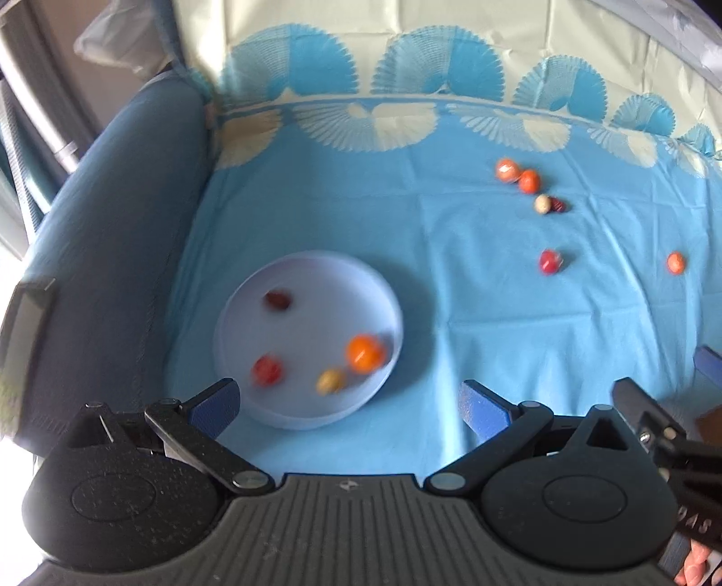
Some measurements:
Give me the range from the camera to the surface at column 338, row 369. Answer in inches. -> About 13.5 in
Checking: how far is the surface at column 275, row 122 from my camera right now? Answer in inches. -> About 22.5 in
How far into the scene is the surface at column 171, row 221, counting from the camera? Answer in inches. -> About 16.4 in
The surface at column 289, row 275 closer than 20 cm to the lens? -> No
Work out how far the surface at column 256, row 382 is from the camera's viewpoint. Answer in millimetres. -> About 336 mm
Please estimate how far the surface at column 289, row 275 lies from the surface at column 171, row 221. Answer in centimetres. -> About 20.1 cm
